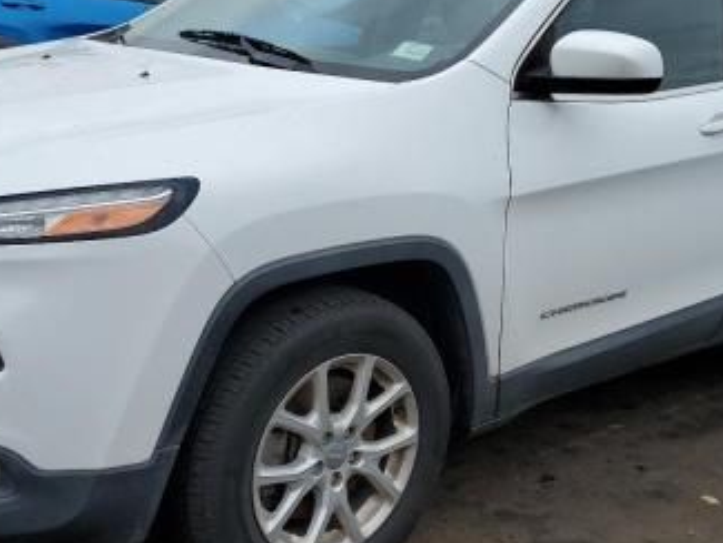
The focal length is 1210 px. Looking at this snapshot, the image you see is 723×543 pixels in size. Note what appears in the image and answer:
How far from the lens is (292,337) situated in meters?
2.74

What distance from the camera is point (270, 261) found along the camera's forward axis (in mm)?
2651

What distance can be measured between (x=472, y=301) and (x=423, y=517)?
0.79 m

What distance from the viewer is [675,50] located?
3.77m

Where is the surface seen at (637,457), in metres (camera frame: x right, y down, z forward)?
(0.93, 0.63, 4.12)

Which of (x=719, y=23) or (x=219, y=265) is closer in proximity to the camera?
(x=219, y=265)

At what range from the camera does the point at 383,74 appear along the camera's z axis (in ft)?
10.3

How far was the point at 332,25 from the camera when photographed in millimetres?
3485

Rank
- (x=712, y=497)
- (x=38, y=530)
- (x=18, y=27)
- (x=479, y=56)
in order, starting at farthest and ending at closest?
(x=18, y=27), (x=712, y=497), (x=479, y=56), (x=38, y=530)

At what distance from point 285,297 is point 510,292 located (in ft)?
2.34

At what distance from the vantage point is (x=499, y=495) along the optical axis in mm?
3773

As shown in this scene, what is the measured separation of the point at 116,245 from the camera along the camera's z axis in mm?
2434

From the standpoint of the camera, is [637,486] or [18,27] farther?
[18,27]

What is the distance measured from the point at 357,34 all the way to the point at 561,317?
3.23ft

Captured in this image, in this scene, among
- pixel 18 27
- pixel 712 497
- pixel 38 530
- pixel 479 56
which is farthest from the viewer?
pixel 18 27

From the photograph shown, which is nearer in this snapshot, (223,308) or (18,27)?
(223,308)

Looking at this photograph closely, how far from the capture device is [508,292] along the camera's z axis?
127 inches

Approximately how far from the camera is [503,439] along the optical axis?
13.8 feet

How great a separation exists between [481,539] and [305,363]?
1.00 meters

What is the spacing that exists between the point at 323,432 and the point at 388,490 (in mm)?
305

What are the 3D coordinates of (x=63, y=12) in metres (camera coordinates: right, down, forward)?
(-1.81, -1.57, 7.25)

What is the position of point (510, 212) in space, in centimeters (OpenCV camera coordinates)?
(39, -15, 316)

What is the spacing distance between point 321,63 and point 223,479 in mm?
1189
